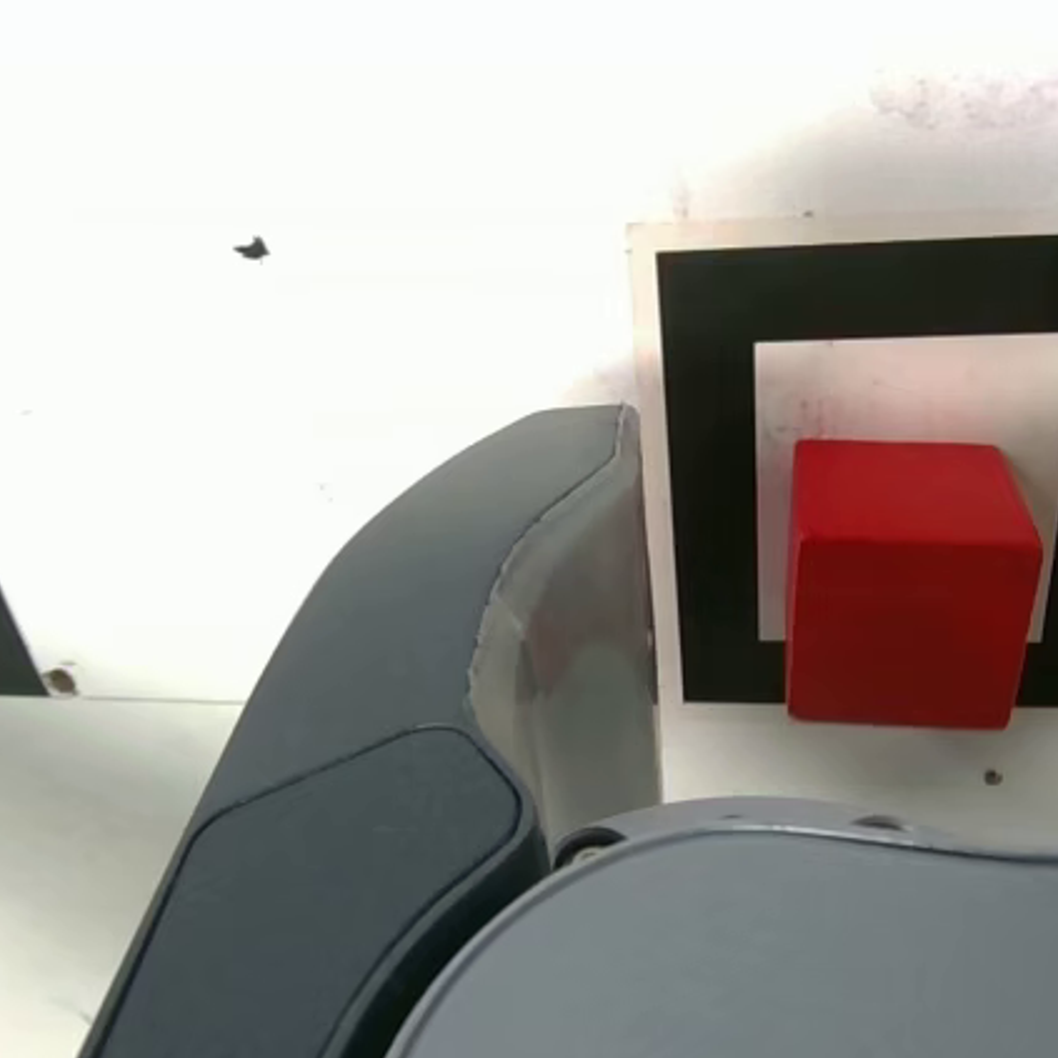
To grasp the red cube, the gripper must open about 4.1 cm.
